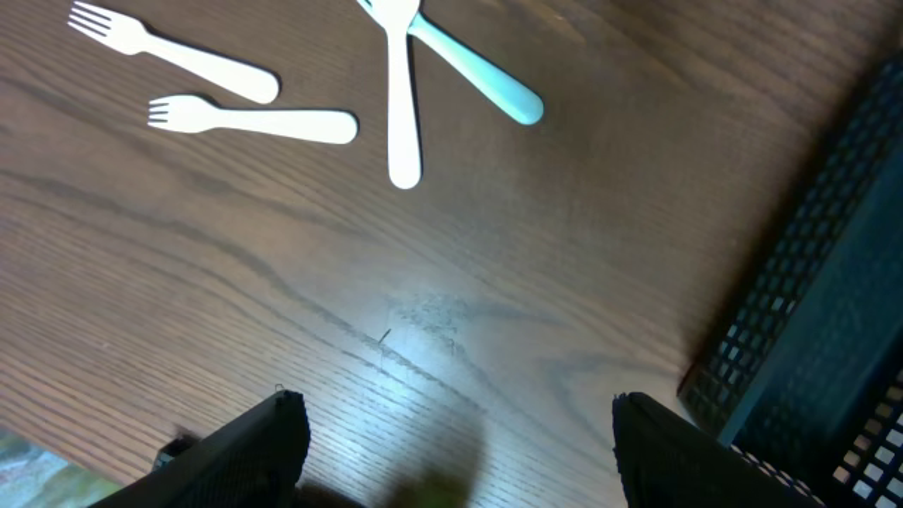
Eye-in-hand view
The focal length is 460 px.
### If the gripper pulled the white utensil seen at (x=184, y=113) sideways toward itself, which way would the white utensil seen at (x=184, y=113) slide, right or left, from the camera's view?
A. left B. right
B

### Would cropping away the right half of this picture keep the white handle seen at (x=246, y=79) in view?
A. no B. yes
B

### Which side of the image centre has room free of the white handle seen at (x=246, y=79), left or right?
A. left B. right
B

